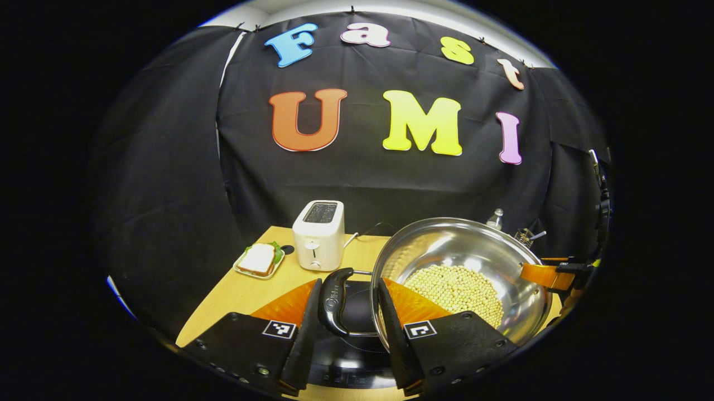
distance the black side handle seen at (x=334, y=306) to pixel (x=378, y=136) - 64.4 cm
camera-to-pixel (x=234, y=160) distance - 59.1 cm
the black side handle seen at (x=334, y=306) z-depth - 10.4 cm
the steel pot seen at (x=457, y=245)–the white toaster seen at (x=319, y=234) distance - 29.3 cm
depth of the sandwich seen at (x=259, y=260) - 41.3 cm
